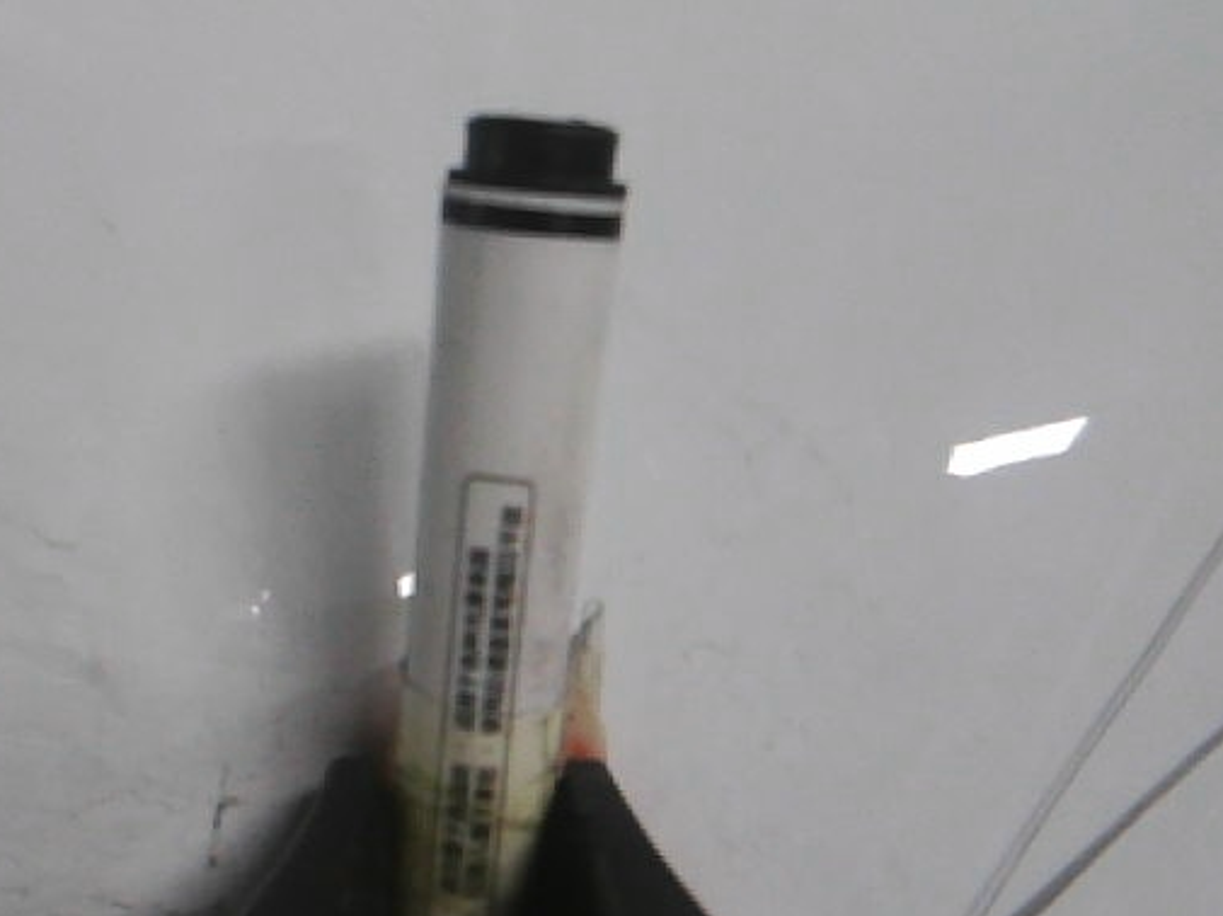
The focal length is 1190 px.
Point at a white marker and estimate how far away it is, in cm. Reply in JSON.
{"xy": [531, 207], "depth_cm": 9.4}
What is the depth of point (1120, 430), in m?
0.17
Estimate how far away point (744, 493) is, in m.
0.15
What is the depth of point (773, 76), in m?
0.15
